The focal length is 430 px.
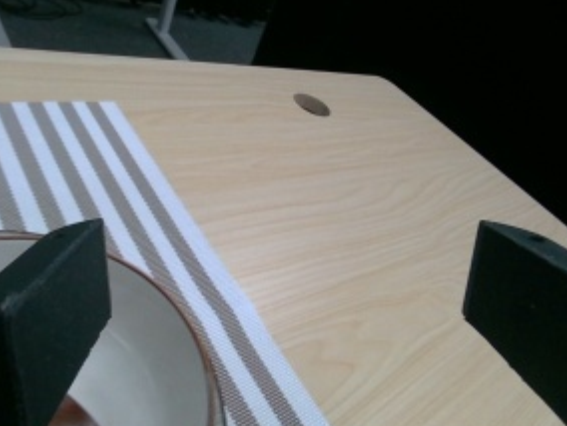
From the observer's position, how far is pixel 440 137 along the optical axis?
629mm

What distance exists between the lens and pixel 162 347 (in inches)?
6.26

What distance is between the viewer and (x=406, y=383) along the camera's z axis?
28.3 cm

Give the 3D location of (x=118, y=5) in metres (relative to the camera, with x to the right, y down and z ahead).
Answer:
(-0.843, -1.064, 2.148)

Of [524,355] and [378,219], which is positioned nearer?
[524,355]

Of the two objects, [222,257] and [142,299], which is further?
[222,257]

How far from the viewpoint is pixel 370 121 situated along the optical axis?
0.572 metres

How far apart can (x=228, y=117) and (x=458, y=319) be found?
0.274 m

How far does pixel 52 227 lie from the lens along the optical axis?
0.825ft

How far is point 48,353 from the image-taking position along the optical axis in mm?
68

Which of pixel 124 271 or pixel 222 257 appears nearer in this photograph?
pixel 124 271

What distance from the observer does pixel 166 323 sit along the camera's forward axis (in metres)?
0.161

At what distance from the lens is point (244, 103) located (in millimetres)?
465

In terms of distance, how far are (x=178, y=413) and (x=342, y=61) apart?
5.752 feet

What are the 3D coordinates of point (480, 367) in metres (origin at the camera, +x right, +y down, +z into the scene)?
(0.141, 0.111, 0.322)

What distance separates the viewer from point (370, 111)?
0.595 meters

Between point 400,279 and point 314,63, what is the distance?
5.013 ft

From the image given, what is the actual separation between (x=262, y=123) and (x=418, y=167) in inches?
7.89

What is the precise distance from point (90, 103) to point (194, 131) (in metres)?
0.091

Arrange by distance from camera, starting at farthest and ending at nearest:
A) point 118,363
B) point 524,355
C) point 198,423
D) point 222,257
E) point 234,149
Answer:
1. point 234,149
2. point 222,257
3. point 118,363
4. point 198,423
5. point 524,355

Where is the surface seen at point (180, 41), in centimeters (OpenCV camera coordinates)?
(-51.4, -85.7, 212.3)

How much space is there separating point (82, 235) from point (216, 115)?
0.360 m

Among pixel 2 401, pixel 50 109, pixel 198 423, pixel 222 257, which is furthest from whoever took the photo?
pixel 50 109
